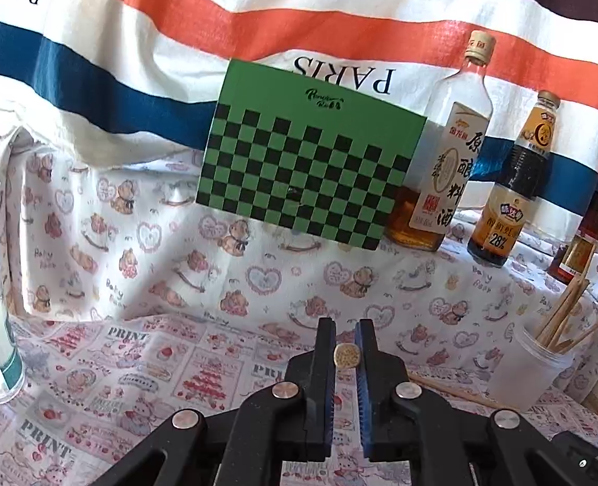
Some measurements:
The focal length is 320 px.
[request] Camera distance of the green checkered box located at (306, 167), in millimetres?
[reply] roughly 265 mm
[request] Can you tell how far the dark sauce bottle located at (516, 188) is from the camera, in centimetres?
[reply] roughly 32.5 cm
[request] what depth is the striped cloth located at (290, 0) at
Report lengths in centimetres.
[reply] roughly 26.2 cm
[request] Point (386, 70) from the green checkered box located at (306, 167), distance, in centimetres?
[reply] roughly 17.8 cm
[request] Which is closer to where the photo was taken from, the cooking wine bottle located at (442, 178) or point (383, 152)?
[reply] point (383, 152)
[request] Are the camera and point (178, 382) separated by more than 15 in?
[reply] nope
